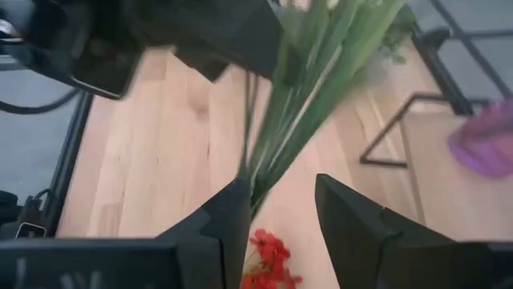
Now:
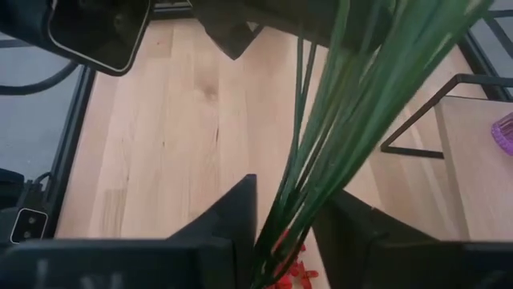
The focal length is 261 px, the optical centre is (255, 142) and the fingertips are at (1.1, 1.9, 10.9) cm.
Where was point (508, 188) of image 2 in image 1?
[463, 193]
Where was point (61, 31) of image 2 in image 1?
[78, 71]
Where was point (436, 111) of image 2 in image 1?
[400, 125]
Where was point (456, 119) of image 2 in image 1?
[417, 133]
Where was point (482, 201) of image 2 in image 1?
[441, 205]
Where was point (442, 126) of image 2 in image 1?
[405, 138]
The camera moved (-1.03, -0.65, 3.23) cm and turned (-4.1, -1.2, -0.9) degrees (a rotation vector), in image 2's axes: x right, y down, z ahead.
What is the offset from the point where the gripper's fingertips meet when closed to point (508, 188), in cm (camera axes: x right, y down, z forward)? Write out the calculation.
Same point in image 1: (463, 193)
Lens distortion: small
Corrected for the turn = (463, 193) rotated by (4.1, 1.2, 0.9) degrees = (469, 178)
Disparity in x = 469 - 508 = -39 px
Pixels from centre = 469 - 255 = 214 px
Depth = (focal length * move right - pixels from centre * move ahead) / disparity = (261 * (-1.03) - 214 * 3.23) / (-39) = (-268.83 - 691.22) / (-39) = -960.05 / (-39) = 24.6 cm
Right of the camera ~ 24.2 cm
Down from the camera ~ 4.3 cm
Offset = (right, down, depth) - fingertips = (24.2, 4.3, 24.6) - (1.1, 1.9, 10.9) = (23.1, 2.4, 13.7) cm
If I closed now, would that point be between the fingertips? no
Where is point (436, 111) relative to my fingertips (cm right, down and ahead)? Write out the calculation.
Same point in image 1: (400, 125)
Lens distortion: small
Corrected for the turn = (400, 125) rotated by (4.1, 1.2, 0.9) degrees = (409, 108)
Disparity in x = 409 - 436 = -27 px
Pixels from centre = 409 - 255 = 154 px
Depth = (focal length * move right - pixels from centre * move ahead) / disparity = (261 * (-1.03) - 154 * 3.23) / (-27) = (-268.83 - 497.42) / (-27) = -766.25 / (-27) = 28.4 cm
Right of the camera ~ 20.0 cm
Down from the camera ~ -3.5 cm
Offset = (right, down, depth) - fingertips = (20.0, -3.5, 28.4) - (1.1, 1.9, 10.9) = (18.9, -5.4, 17.5) cm
If I closed now, would that point be between the fingertips? no
